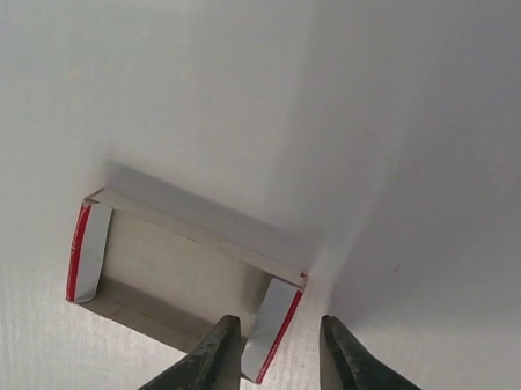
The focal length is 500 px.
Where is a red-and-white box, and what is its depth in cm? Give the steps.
Pixel: (180, 263)
Opposite edges: (76, 224), (292, 316)
Span in pixels = sqrt((292 - 76)^2 + (316 - 224)^2) = 235 px
True span: about 7.1 cm
Depth = focal length * true span / span in pixels = 500 * 7.1 / 235 = 15.1 cm
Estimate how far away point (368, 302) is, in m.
0.15
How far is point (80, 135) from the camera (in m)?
0.14
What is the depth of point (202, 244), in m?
0.15
